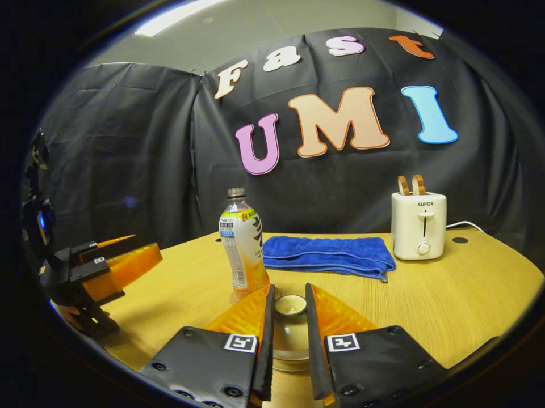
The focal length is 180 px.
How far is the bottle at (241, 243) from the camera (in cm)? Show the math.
Actual size ≈ 5.7 cm
Edge pixels: (223, 247), (262, 239)
Apparent size = √((262 − 223)² + (247 − 239)²) = 40 px
Distance = focal length × actual size ÷ apparent size = 180 × 5.7 ÷ 40 = 25.6 cm
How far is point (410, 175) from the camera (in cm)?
57.0
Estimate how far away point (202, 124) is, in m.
1.028
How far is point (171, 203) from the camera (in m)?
0.939
